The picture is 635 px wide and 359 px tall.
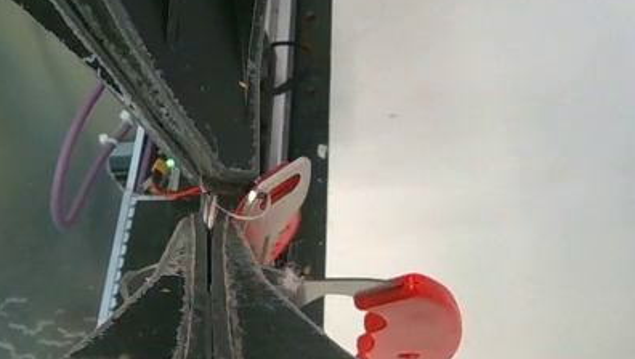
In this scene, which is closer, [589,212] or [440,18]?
[589,212]

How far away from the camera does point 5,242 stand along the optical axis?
54.0 cm

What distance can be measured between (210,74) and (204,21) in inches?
0.54

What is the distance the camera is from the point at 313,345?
84 millimetres

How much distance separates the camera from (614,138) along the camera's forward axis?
520mm

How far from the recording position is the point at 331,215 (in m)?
0.521

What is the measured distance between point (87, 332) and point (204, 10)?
386 mm

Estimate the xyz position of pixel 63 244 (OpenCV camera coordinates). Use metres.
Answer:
(-0.203, 0.052, 0.532)

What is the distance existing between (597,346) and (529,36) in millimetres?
253

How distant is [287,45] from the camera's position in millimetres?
588

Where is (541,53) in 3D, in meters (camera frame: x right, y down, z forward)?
(0.172, -0.099, 0.569)

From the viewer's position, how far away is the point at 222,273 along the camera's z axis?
0.111 metres

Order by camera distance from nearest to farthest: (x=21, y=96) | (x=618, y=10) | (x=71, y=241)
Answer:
(x=71, y=241) → (x=618, y=10) → (x=21, y=96)

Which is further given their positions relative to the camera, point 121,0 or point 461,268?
point 461,268

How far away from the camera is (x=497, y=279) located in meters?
0.479

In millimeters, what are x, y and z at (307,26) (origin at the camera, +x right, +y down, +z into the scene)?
(-11, -137, 622)

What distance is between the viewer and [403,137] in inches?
21.53

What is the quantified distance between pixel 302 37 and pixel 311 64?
0.036 metres

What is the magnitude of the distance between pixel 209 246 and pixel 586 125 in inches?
18.03

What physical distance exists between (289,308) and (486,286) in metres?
0.399

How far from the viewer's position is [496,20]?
1.943 feet

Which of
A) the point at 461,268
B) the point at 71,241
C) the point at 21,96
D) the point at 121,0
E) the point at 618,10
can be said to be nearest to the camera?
the point at 121,0
